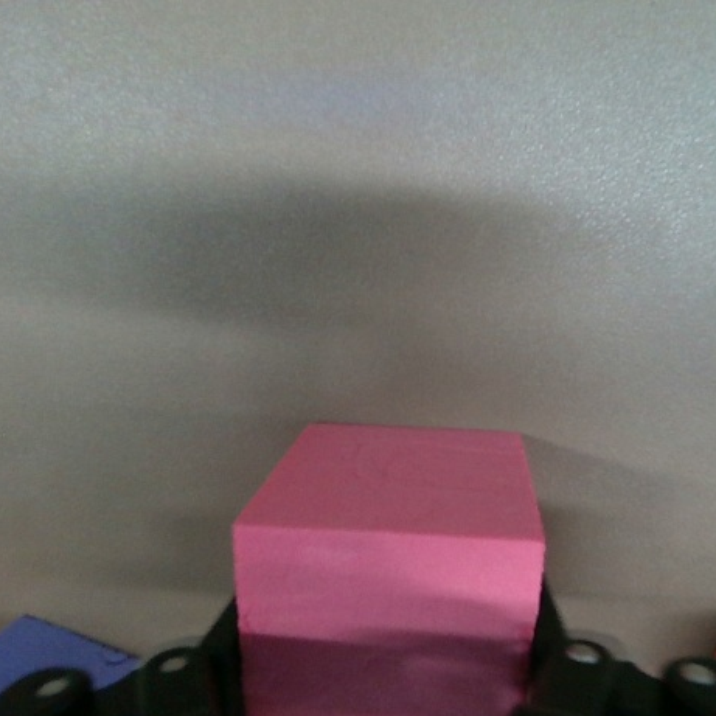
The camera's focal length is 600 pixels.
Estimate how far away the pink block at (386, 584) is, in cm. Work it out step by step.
True size ≈ 5.9 cm
Opposite edges: (236, 584), (539, 584)
Size in pixels = 539 - 236 = 303 px
Distance = focal length × true size / size in pixels = 600 × 5.9 / 303 = 11.7 cm
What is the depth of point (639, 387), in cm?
15.6
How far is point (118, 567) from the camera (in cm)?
18.6
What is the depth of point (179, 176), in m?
0.152
